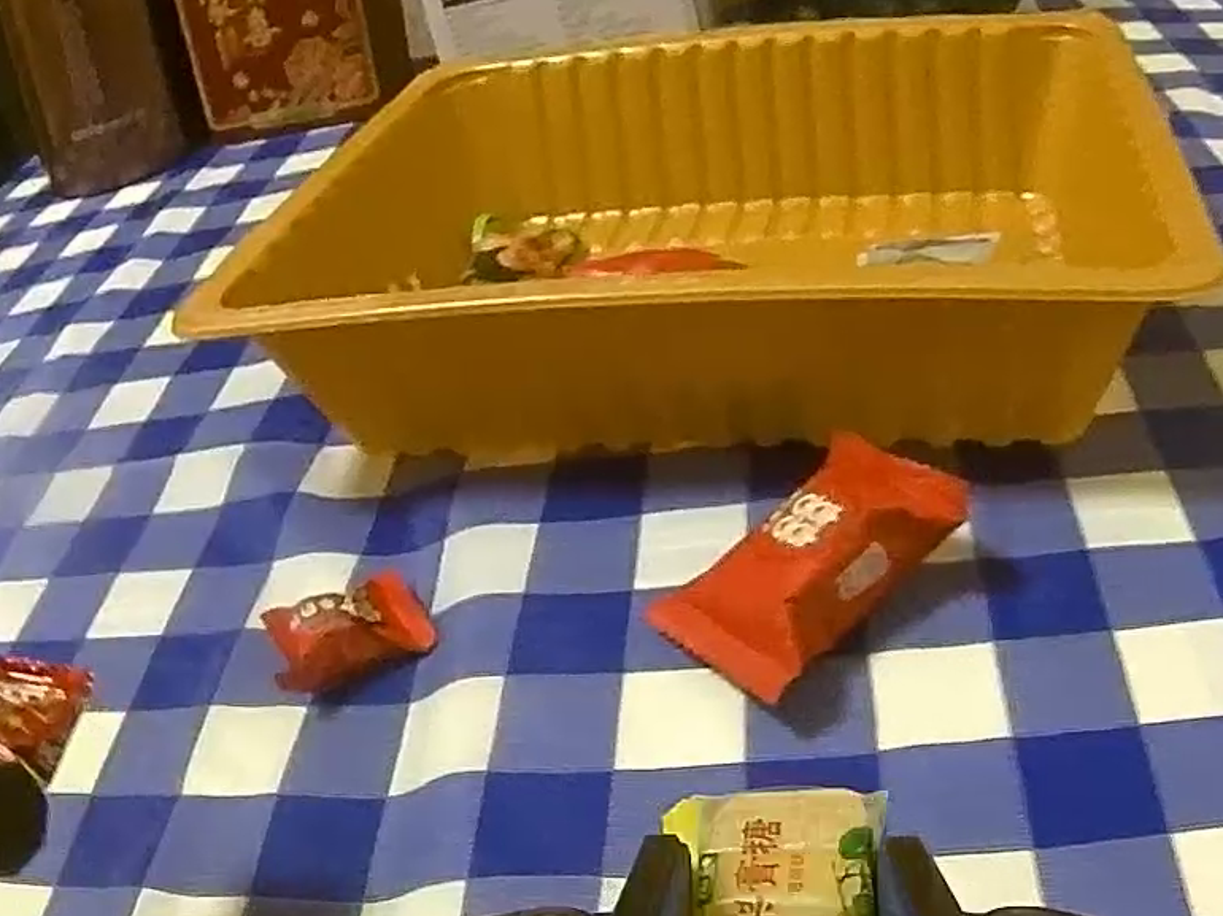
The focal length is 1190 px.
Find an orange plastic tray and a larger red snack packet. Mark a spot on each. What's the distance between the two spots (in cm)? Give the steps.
Orange plastic tray: at (763, 145), depth ≈ 43.5 cm
Larger red snack packet: at (815, 567), depth ≈ 25.1 cm
Difference across the image ≈ 16.5 cm
Depth difference = 43.5 − 25.1 = 18.4 cm
Total distance = √(difference across the image² + depth difference²) = √(16.5² + 18.4²) = 24.7 cm
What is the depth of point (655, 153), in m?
0.442
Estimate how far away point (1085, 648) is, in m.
0.260
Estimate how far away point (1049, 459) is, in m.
0.312
